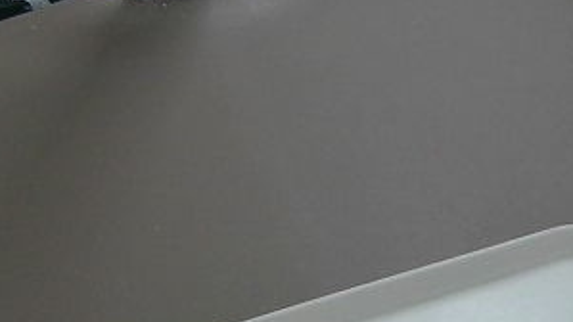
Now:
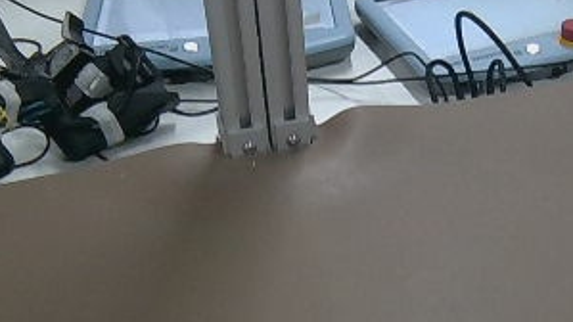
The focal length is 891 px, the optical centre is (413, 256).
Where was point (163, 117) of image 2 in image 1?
hidden
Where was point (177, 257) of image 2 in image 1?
[81, 91]
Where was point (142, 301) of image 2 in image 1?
[44, 131]
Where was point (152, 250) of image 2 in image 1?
[56, 87]
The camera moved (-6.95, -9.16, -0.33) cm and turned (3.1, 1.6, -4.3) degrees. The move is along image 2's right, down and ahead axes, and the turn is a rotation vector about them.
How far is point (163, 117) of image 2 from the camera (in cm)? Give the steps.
Same point in image 1: hidden, so can't triangulate
Depth by eye ~ 90.2 cm
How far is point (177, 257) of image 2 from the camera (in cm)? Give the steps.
Same point in image 1: (81, 91)
Lens distortion: small
Corrected for the turn = (81, 91) rotated by (-3.1, -1.6, 4.3) degrees = (67, 114)
Disparity in y = 114 - 257 = -143 px
Pixels from centre = 114 - 256 = -142 px
Depth = (focal length * move down - pixels from centre * move ahead) / disparity = (891 * (-9.16) - (-142) * (-0.33)) / (-143) = (-8161.56 - 46.86) / (-143) = -8208.42 / (-143) = 57.4 cm
